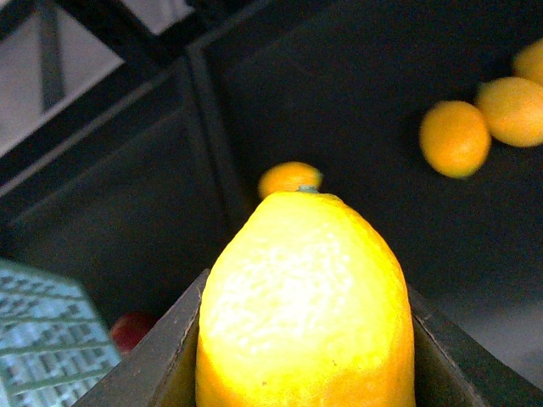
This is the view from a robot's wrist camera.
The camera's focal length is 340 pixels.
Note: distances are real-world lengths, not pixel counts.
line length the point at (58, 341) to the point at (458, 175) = 42.0cm
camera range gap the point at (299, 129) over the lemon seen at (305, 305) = 44.8cm
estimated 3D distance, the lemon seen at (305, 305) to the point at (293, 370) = 1.2cm
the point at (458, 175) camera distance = 37.3cm
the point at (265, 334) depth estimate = 6.6cm
